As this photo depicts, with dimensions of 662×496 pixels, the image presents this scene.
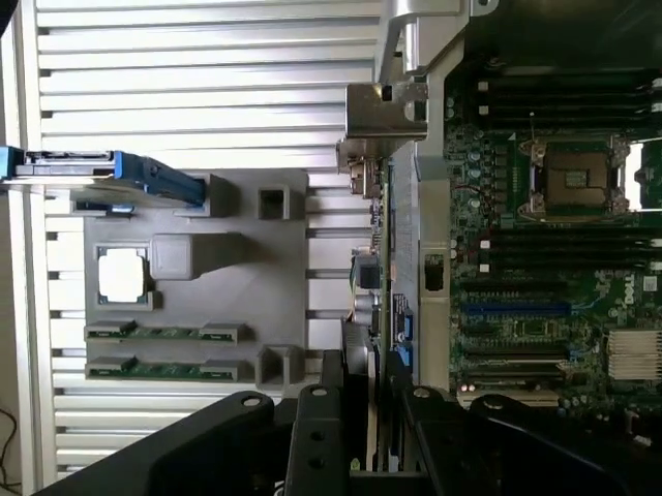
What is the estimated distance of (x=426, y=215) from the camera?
8.61 inches

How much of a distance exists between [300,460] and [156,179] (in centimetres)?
23.5

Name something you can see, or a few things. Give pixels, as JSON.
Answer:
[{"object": "gpu", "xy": [367, 300]}, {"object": "silver bracket", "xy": [384, 112]}]

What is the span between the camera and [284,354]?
376 mm

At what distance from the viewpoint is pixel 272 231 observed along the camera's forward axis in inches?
15.38

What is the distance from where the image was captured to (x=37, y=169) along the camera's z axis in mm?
242

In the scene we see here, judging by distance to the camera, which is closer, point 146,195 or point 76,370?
point 146,195

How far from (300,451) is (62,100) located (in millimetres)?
454

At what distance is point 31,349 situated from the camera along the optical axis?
16.30 inches

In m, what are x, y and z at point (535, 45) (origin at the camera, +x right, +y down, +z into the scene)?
(0.157, -0.158, 0.308)

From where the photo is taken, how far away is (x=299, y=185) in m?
0.39

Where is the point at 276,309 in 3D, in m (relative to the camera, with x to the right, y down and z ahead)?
(-0.052, 0.055, 0.393)

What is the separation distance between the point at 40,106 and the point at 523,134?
465 mm

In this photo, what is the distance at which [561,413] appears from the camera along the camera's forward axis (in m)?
0.36

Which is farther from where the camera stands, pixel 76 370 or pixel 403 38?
pixel 76 370

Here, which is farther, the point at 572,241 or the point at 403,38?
the point at 572,241

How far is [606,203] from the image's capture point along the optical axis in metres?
0.36

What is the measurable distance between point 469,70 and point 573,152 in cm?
11.8
